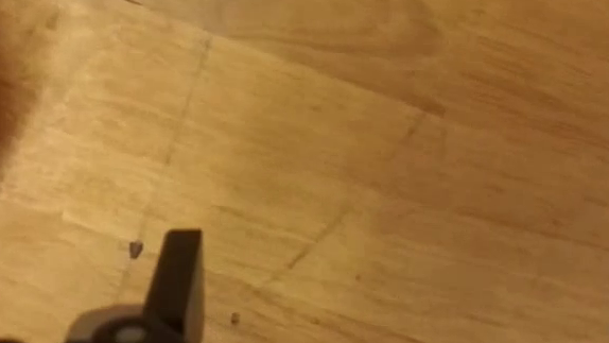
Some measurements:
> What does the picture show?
A blurry view of a light brown wooden surface with faint dark lines and a few small dark specks, with part of a black gripper at the lower left.
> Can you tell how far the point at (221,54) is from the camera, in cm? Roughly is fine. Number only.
25
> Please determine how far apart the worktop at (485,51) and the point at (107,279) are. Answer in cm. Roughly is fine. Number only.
15
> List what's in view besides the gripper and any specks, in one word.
Wood
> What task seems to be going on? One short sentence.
No clear task can be seen, as the gripper is just near a mostly bare surface and isn't visibly holding anything.
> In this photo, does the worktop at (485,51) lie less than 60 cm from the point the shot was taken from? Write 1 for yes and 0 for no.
1
